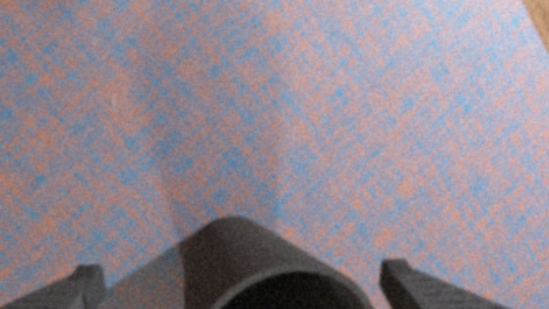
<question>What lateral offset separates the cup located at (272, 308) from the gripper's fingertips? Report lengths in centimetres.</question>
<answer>Right by 1.7 cm</answer>
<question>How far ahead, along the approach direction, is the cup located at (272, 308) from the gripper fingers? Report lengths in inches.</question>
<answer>2.8 in</answer>
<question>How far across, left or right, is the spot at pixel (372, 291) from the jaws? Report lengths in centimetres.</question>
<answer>Right by 8.5 cm</answer>
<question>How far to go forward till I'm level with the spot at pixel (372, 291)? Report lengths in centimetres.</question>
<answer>11.0 cm</answer>
